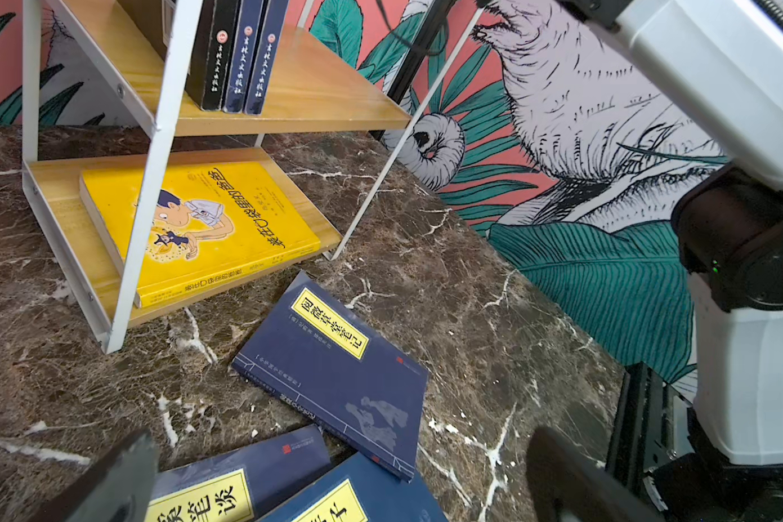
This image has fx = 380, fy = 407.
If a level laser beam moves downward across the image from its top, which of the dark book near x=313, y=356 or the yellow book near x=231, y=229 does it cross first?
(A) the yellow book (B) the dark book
A
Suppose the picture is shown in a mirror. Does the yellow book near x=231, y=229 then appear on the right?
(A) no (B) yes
B
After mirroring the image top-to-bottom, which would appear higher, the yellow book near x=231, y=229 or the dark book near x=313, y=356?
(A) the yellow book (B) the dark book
B
